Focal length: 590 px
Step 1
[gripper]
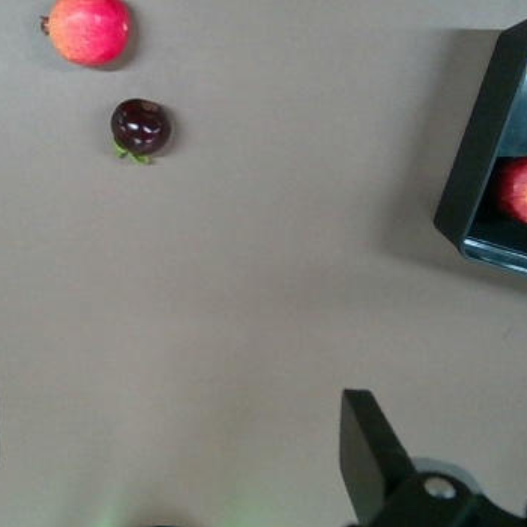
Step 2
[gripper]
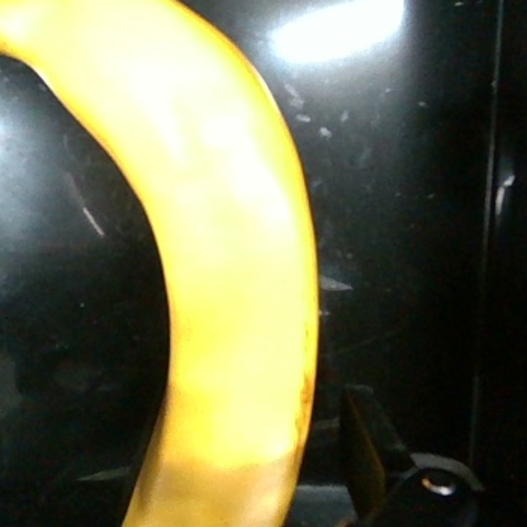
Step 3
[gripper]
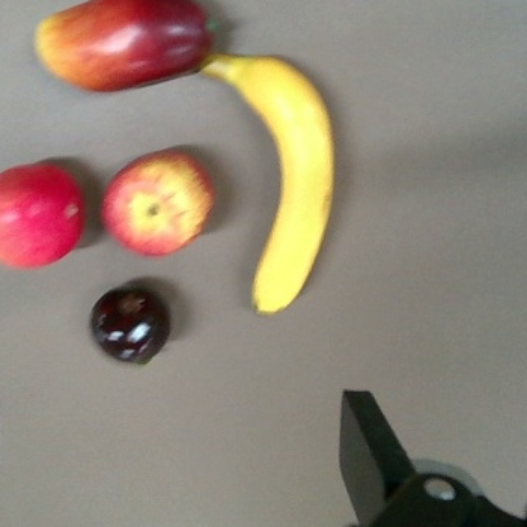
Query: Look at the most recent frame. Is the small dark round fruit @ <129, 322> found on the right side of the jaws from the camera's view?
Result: no
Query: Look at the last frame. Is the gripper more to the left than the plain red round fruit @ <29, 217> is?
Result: no
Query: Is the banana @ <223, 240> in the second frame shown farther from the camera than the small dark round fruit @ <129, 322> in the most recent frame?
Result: no
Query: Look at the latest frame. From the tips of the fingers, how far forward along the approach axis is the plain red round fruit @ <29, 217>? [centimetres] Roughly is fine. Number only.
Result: 24
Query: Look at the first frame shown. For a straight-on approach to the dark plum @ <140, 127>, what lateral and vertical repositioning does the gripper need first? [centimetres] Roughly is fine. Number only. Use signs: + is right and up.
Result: [-5, 10]
